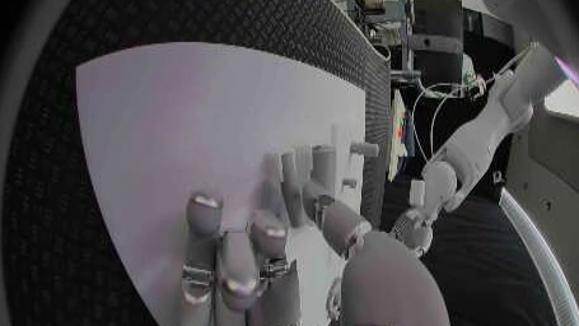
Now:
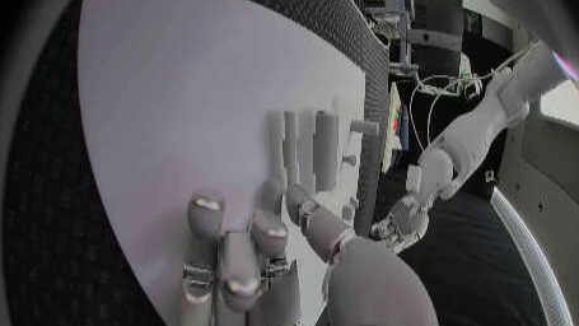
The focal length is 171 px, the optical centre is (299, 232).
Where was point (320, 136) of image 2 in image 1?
[317, 171]
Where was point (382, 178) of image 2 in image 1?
[388, 188]
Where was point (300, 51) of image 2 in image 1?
[297, 87]
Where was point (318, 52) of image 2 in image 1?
[316, 84]
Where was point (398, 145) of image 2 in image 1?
[404, 152]
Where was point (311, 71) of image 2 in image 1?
[308, 105]
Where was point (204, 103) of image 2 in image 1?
[206, 160]
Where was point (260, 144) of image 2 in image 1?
[260, 187]
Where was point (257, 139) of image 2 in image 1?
[258, 183]
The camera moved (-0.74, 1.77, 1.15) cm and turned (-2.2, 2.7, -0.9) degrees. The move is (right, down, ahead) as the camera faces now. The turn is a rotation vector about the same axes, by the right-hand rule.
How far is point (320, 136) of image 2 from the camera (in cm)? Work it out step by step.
Match in image 1: (317, 171)
Lens distortion: too large to triangulate
Estimated depth ≈ 14.2 cm
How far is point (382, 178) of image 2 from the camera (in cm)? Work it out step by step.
Match in image 1: (388, 188)
Lens distortion: too large to triangulate
Estimated depth ≈ 182.0 cm
